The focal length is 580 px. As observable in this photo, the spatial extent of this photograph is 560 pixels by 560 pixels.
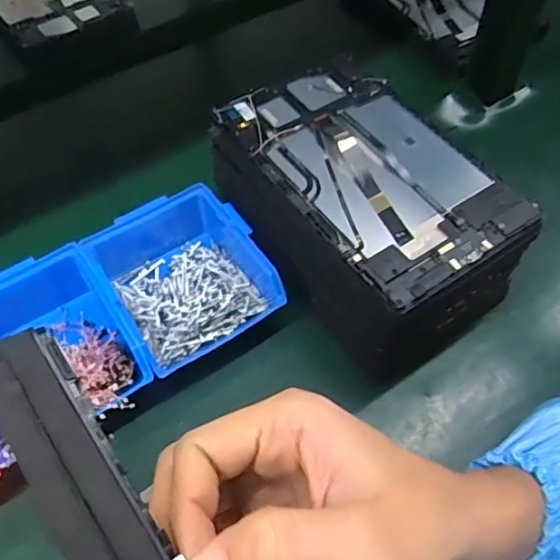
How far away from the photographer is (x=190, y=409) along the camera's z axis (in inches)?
18.55

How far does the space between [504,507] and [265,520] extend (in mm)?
112

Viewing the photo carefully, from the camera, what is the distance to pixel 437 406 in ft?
1.52

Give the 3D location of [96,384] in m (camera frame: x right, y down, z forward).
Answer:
(-0.137, 0.078, 0.432)

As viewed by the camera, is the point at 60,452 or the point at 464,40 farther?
the point at 464,40

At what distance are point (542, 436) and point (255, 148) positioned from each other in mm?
302

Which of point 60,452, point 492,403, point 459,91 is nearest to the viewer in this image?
point 60,452

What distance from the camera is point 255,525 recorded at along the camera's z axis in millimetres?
171

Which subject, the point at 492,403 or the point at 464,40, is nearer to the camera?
the point at 492,403

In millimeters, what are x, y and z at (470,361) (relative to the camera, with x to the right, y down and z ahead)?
(163, 69, 494)

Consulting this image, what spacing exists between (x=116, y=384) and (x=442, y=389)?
259mm

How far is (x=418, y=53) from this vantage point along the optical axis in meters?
0.73

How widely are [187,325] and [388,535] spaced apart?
0.32 m

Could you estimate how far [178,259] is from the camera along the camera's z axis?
53.7cm

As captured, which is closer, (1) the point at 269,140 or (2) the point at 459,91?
(1) the point at 269,140

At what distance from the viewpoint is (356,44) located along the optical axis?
824mm

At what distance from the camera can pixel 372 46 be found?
2.631 feet

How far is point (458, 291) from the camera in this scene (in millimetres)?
446

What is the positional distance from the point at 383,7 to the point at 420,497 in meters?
0.71

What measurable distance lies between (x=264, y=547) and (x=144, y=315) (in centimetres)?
34.6

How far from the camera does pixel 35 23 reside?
2.464ft

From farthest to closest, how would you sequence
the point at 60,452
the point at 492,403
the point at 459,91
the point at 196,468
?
the point at 459,91
the point at 492,403
the point at 196,468
the point at 60,452

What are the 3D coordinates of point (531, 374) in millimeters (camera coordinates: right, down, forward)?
(210, 79, 482)
